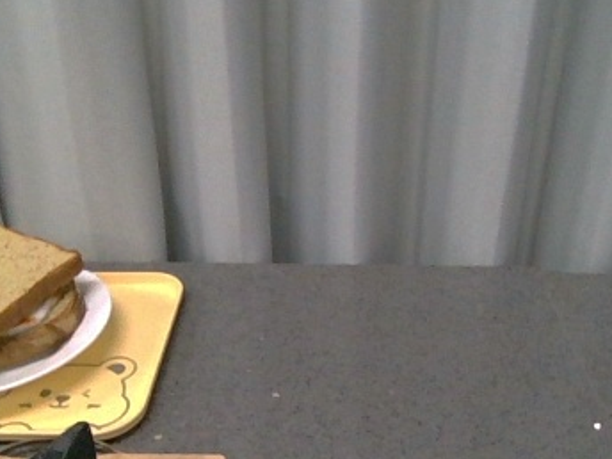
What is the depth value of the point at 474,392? about 54.6 cm
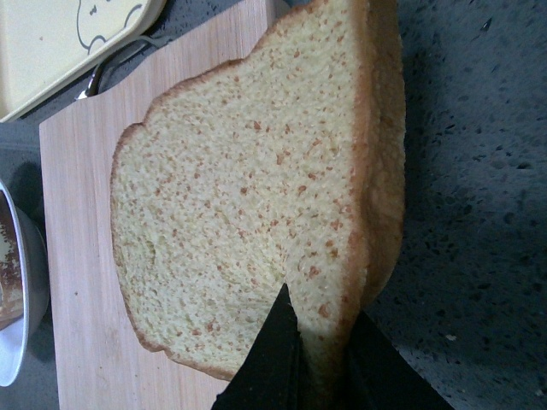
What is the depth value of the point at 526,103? about 9.5 cm
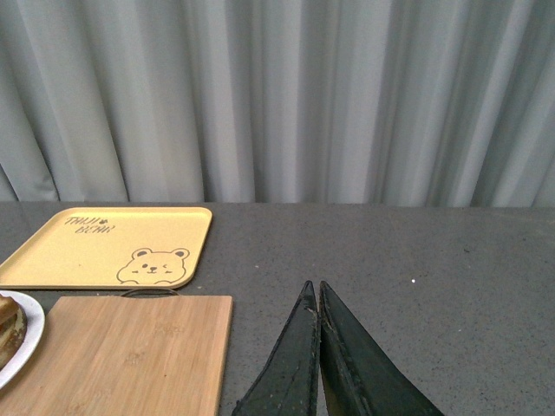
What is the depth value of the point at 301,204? about 74.1 cm
